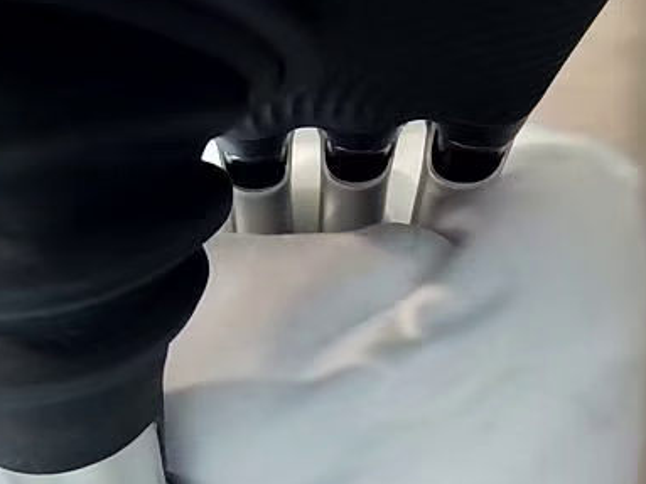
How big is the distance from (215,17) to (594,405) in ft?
0.426

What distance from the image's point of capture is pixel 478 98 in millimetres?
87

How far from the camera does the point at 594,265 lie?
0.147 meters

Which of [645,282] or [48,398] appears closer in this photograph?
[48,398]

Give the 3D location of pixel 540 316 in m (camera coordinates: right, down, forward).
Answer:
(0.058, 0.020, 0.138)

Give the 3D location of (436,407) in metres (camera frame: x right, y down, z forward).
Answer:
(0.028, 0.041, 0.124)

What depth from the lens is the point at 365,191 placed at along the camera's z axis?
129 millimetres

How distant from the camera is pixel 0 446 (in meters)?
0.061

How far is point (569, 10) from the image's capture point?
7.2 centimetres

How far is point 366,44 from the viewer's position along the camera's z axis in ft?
0.231

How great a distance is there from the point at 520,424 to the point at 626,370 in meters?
0.034

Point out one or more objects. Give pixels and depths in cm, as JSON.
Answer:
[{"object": "white sheet", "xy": [414, 452], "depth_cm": 11.9}]

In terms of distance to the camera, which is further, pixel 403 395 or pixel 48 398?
pixel 403 395

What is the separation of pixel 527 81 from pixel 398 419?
0.077 meters

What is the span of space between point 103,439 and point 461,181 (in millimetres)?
104

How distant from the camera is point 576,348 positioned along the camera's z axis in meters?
0.137

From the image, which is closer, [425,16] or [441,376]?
[425,16]

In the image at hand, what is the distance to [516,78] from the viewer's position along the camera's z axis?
84 millimetres
